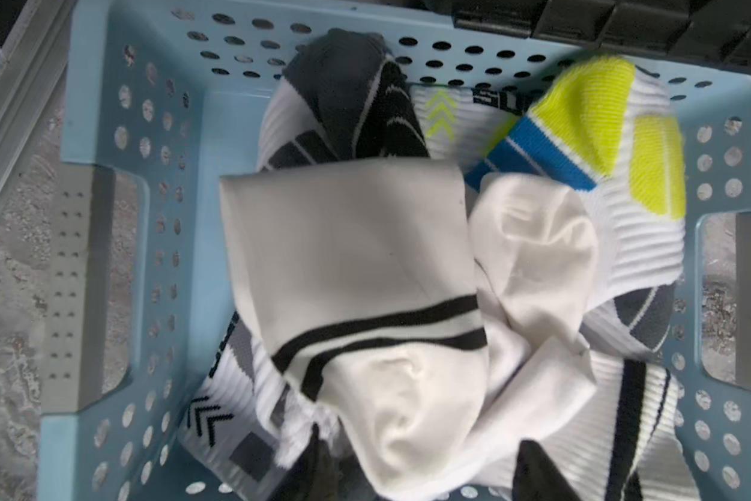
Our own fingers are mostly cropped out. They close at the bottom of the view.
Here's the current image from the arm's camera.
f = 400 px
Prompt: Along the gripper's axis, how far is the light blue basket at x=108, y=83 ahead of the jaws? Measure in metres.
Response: 0.090

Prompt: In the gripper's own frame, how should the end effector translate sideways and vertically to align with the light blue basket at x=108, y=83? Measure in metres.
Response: left: 0.114, up: 0.069

